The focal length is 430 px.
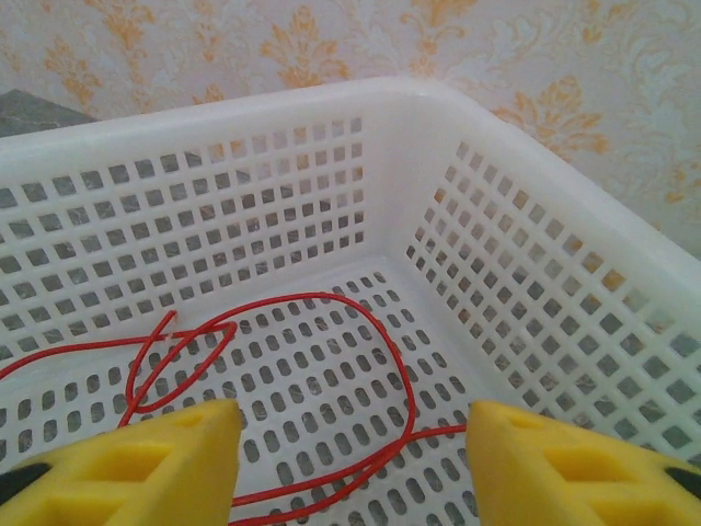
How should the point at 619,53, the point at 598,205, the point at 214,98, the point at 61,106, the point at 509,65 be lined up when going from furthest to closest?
the point at 61,106 → the point at 214,98 → the point at 509,65 → the point at 619,53 → the point at 598,205

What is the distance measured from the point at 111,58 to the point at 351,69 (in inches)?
7.84

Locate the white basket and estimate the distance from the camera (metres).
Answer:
[273,143], 0.206 metres

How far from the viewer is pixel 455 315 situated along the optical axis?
0.234m

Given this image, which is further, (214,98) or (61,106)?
(61,106)

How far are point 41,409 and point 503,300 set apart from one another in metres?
0.222

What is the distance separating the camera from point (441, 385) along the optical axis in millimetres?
219

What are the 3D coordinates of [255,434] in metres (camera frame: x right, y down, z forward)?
(-0.045, 0.080, 0.194)

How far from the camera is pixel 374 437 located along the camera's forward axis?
197 millimetres

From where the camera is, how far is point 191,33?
0.904ft

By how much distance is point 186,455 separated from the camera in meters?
0.066

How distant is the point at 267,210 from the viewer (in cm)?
22.3

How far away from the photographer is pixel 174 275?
0.218 metres

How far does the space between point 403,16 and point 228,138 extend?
11.0 centimetres

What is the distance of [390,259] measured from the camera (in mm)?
268

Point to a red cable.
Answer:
[408,389]

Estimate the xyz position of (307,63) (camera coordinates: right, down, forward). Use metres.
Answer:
(-0.029, -0.117, 0.255)

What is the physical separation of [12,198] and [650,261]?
245mm

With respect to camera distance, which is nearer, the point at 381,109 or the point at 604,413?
the point at 604,413
